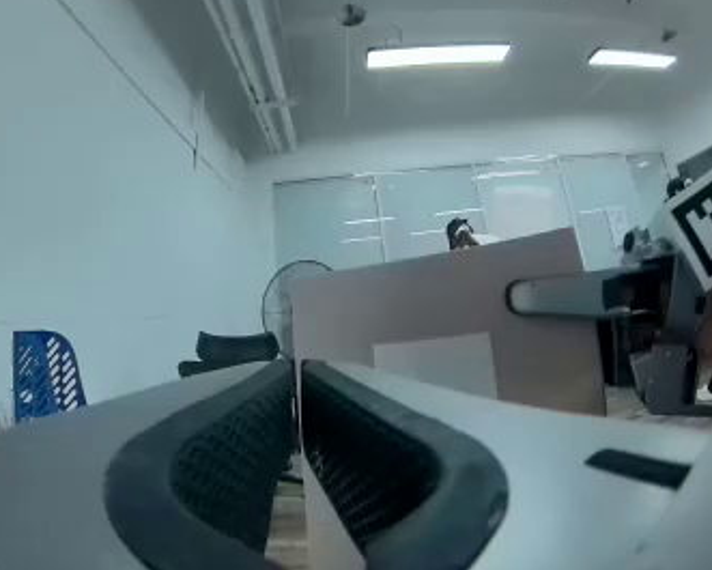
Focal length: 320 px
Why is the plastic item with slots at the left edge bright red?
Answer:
It's blue, not red.
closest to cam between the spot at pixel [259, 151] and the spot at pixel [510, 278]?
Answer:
spot at pixel [510, 278]
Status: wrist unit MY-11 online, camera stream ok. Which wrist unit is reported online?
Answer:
MY-11
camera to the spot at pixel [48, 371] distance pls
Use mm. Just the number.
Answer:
460
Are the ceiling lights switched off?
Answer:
No, the ceiling lights are on.
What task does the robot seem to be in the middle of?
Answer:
It's not clear, since the gripper looks closed with nothing obvious held in it.
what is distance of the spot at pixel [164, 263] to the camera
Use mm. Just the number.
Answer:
1522
